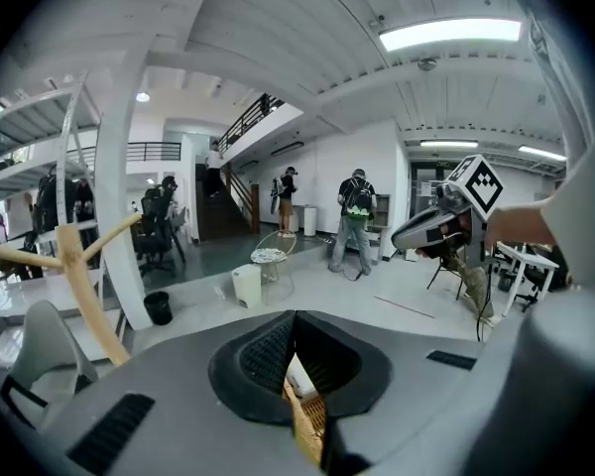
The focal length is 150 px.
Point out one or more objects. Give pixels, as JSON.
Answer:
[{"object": "box", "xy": [306, 420]}]

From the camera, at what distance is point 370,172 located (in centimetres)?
276.7

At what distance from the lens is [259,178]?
5154mm

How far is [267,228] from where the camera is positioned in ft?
14.112

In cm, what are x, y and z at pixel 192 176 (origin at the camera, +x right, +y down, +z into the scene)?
(-209.7, -125.1, 251.3)

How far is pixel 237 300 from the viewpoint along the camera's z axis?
1.573 metres

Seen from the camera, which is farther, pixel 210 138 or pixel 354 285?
pixel 210 138

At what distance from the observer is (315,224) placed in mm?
3620

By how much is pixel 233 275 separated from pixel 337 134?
141.66 inches

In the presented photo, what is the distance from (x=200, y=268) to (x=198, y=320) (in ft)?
2.239

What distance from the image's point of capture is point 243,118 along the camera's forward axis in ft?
12.124

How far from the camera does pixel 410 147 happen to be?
3.236 metres

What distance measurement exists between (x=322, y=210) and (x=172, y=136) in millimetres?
6946

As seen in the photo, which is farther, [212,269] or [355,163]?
[355,163]

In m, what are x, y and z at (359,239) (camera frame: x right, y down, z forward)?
(0.934, 0.023, 2.175)

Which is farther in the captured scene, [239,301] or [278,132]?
[278,132]

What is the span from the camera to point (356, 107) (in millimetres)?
2110

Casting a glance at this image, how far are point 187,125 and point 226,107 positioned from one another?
186.9 cm
